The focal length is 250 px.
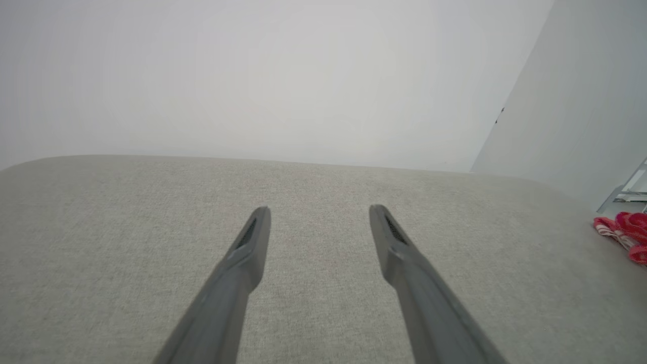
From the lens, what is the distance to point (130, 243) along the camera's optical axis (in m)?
0.24

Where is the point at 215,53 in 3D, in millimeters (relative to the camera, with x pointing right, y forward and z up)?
(-207, 482, 230)

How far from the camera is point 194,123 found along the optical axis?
533 mm

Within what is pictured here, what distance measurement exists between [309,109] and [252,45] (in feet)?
0.57

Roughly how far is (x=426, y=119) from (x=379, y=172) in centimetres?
30.5

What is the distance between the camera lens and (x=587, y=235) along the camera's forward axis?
1.225 feet

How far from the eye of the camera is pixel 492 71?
0.63m

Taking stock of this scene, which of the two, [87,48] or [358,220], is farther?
[87,48]

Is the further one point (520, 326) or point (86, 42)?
point (86, 42)

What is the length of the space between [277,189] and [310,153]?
29.5cm

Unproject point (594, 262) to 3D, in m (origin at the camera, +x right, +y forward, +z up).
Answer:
(0.373, 0.318, -0.126)

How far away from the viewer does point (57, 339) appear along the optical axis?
0.520 feet

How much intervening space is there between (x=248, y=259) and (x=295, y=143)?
1.785ft

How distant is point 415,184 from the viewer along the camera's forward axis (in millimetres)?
426

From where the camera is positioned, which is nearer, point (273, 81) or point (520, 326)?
point (520, 326)

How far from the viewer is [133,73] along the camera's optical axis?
465 mm

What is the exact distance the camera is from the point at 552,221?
1.290ft
